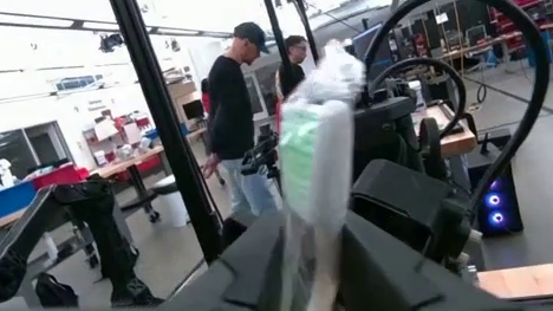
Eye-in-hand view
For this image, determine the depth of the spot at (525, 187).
115.0 in.

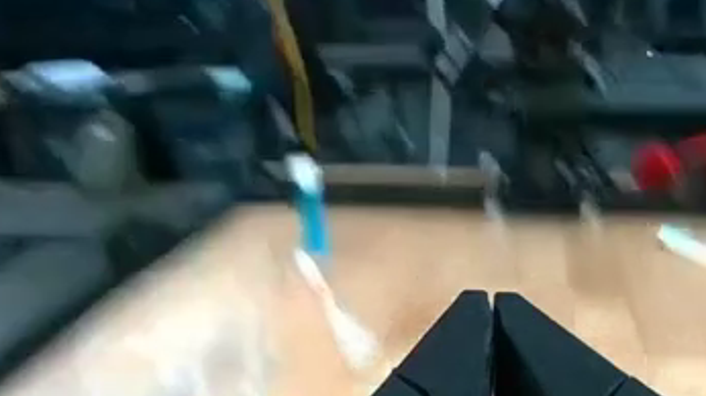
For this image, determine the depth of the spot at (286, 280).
24.2 in.

